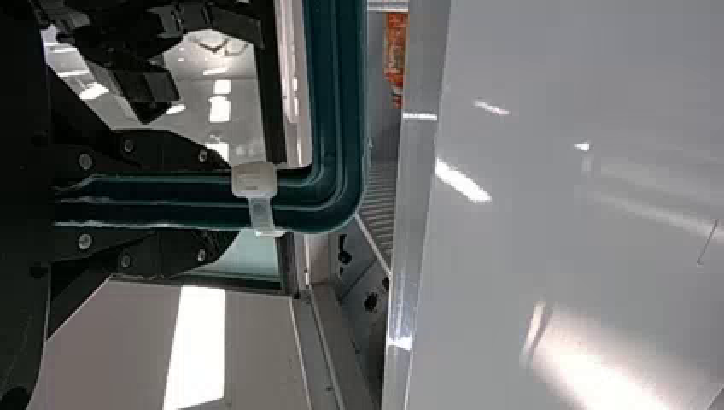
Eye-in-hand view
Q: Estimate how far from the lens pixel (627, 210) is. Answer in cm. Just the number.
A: 23.8
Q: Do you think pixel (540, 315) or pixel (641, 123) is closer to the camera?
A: pixel (641, 123)
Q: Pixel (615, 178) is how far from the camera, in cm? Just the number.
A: 22.2
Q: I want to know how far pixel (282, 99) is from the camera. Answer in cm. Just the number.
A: 66.3
